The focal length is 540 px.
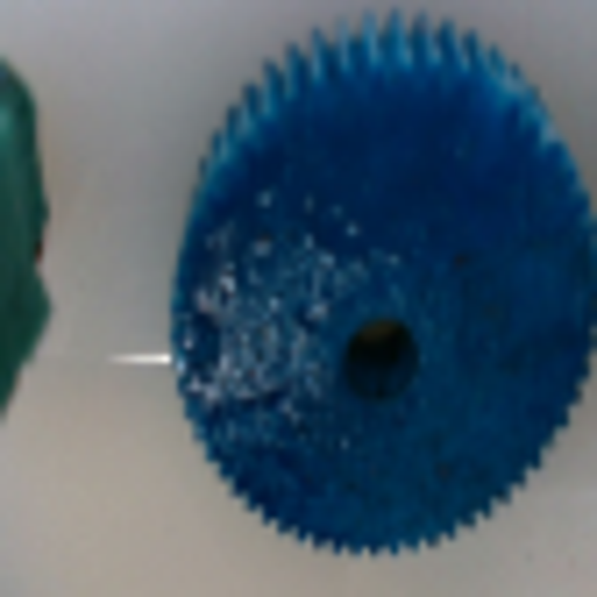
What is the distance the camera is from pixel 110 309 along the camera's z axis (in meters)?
0.349

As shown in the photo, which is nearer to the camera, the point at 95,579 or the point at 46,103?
the point at 46,103

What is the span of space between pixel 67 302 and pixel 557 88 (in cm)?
34.2

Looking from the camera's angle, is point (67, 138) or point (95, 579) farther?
point (95, 579)

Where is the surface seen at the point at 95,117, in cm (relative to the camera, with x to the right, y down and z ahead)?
(-12.4, -10.9, 30.1)

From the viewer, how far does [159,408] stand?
1.202ft

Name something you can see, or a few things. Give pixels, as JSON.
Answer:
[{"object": "blue gear", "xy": [387, 316]}]

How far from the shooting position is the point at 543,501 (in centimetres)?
36.8

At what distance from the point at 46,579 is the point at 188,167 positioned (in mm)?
398

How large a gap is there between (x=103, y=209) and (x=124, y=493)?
0.730ft

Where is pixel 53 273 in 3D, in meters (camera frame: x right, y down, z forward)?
(-0.172, -0.017, 0.351)

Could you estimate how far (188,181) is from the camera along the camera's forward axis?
31.5 cm

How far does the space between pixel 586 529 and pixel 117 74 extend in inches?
18.13

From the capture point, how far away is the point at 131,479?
390 millimetres

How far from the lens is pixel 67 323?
0.361 m

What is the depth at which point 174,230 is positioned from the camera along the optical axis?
0.327 m

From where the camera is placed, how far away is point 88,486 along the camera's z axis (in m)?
0.400
